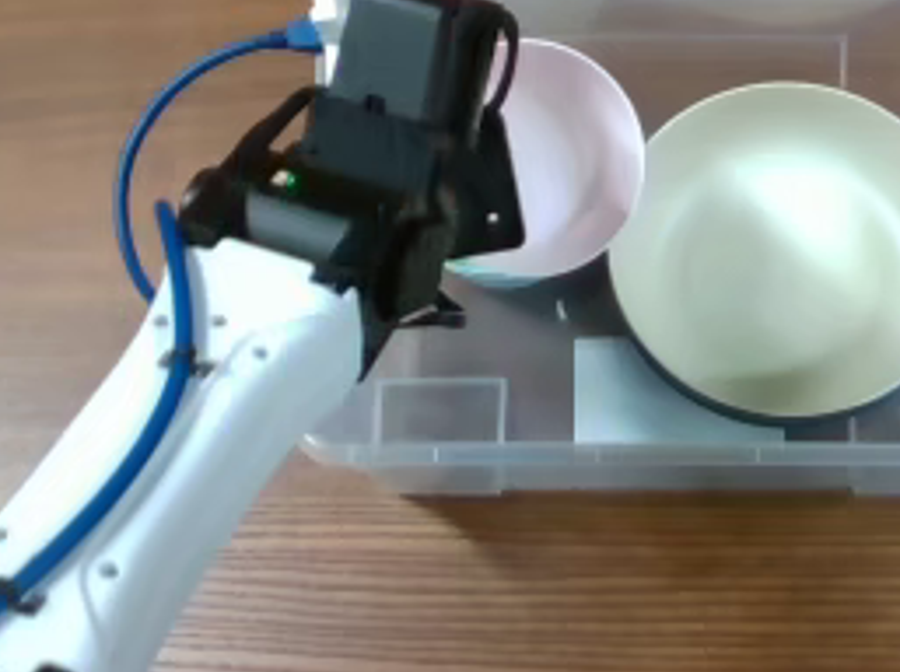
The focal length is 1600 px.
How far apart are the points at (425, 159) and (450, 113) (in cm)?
3.1
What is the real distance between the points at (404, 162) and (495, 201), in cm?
13.3
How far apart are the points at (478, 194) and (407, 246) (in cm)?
17.4
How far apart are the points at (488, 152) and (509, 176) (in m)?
0.01
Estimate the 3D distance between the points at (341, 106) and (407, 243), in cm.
7.4
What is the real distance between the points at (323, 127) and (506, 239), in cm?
14.8
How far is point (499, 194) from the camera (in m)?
0.74
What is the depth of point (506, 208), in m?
0.74
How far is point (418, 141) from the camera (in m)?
0.60
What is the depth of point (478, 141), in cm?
73.2
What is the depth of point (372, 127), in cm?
60.7
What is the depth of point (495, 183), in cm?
73.7
